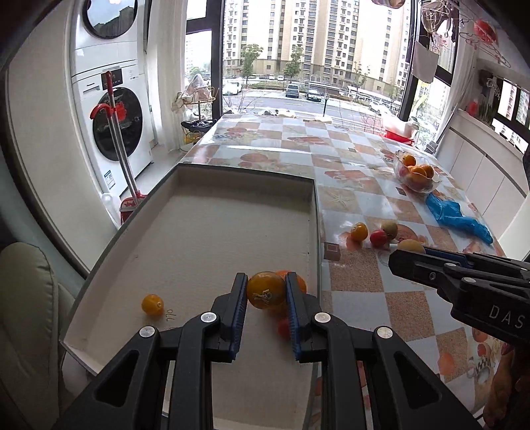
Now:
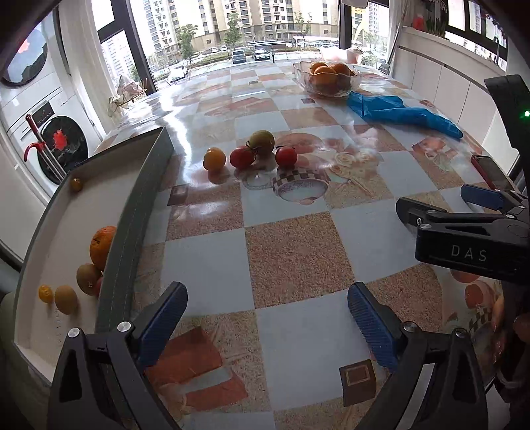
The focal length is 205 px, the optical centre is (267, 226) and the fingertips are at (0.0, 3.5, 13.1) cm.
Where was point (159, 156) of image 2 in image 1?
[316, 210]
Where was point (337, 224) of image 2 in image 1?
[427, 299]
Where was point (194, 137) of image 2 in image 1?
[323, 195]
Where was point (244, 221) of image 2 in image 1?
[383, 288]
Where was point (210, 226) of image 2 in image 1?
[364, 286]
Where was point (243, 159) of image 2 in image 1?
[379, 240]
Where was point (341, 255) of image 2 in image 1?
[429, 318]
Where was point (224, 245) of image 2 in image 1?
[374, 302]
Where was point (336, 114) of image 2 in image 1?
[420, 212]
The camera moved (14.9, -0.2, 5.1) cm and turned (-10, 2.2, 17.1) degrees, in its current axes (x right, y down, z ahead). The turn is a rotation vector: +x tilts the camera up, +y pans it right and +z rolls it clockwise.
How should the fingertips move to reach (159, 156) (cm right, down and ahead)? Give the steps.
Match in image 1: (316, 210)
Lens distortion: too large to triangulate
Depth by eye ~ 19.1 cm
Right of the camera ~ -11.7 cm
Down from the camera ~ -7.6 cm
Offset = (right, down, depth) - fingertips = (-11.7, -7.6, 19.1) - (0.0, 3.5, 13.1) = (-11.7, -11.1, 6.0) cm
Between the fingers? no
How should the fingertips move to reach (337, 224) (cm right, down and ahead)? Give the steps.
Match in image 1: (427, 299)
Lens distortion: too large to triangulate
Depth by eye ~ 14.4 cm
Right of the camera ~ 5.1 cm
Down from the camera ~ -0.2 cm
Offset = (right, down, depth) - fingertips = (5.1, -0.2, 14.4) - (0.0, 3.5, 13.1) = (5.1, -3.7, 1.3) cm
Between the fingers? no
